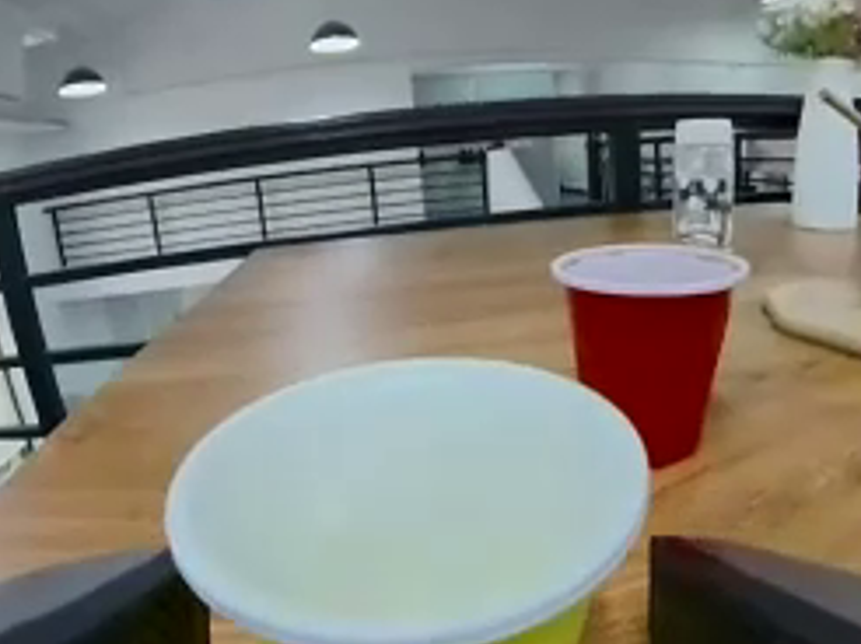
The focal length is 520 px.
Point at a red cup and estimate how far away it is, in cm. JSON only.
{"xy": [652, 309], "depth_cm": 16.3}
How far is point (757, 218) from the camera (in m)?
0.755
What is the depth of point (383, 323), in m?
0.399
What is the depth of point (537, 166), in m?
7.546
